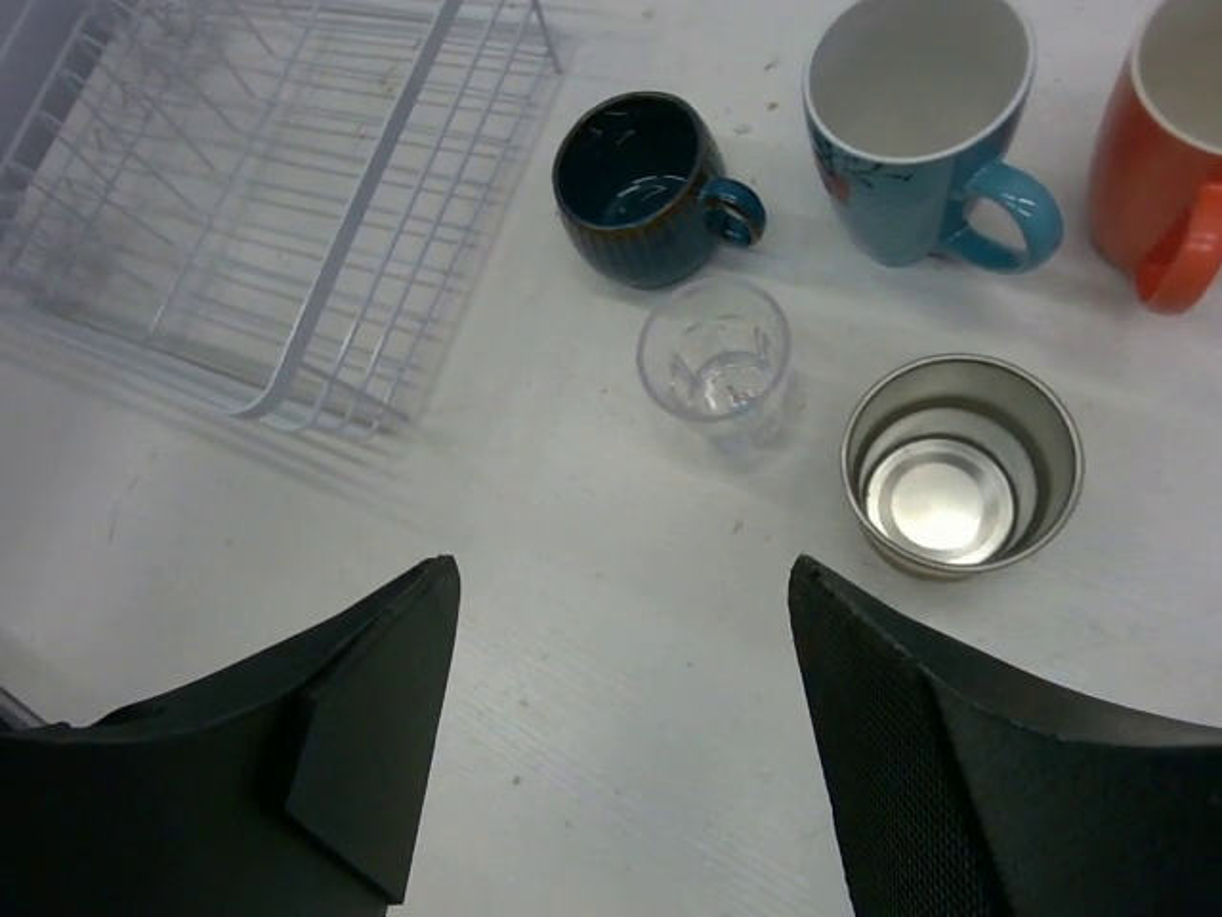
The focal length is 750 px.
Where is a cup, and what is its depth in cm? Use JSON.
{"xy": [919, 85], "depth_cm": 30.4}
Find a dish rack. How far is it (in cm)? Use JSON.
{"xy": [252, 190], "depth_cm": 50.6}
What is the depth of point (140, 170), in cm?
54.6
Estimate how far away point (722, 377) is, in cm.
36.1
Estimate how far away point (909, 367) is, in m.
0.27
